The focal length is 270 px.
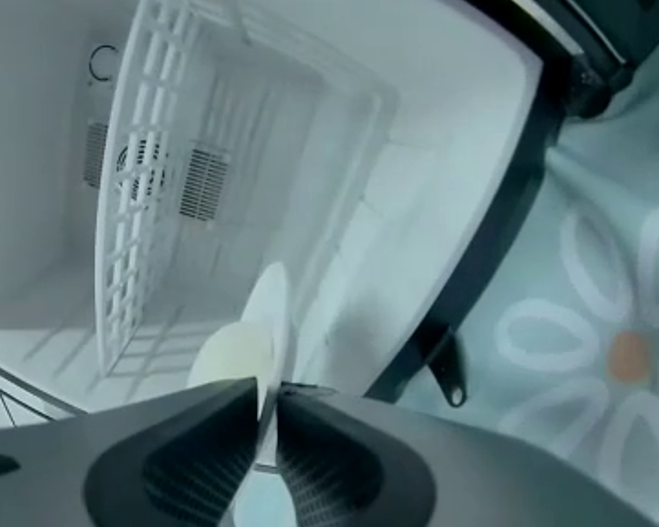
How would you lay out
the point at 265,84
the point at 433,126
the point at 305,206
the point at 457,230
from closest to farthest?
the point at 457,230 < the point at 433,126 < the point at 265,84 < the point at 305,206

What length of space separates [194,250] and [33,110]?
259 mm

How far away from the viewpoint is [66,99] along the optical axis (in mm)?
198

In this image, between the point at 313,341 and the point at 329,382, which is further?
the point at 313,341

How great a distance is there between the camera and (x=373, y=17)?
0.420 feet

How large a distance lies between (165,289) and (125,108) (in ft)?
0.919

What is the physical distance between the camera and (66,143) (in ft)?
0.745

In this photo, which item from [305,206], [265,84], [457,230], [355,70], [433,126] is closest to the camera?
[457,230]

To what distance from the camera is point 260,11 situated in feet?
0.488

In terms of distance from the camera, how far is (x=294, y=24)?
16.2cm

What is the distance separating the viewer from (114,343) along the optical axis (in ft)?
0.685

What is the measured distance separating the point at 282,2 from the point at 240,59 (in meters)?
0.138

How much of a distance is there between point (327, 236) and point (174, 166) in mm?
201

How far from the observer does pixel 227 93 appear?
25.6cm

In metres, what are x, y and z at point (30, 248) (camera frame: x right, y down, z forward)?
(-0.362, -0.012, 0.215)

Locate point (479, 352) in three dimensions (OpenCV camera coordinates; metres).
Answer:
(0.096, 0.056, 0.170)

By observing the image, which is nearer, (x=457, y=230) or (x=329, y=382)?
(x=457, y=230)

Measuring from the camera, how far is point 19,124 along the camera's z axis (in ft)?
0.484

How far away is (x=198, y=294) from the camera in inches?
14.09

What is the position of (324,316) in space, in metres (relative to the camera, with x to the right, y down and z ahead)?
(-0.005, 0.056, 0.292)

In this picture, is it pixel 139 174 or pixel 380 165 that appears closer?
pixel 139 174

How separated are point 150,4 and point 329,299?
0.937ft

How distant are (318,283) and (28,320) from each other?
350 mm
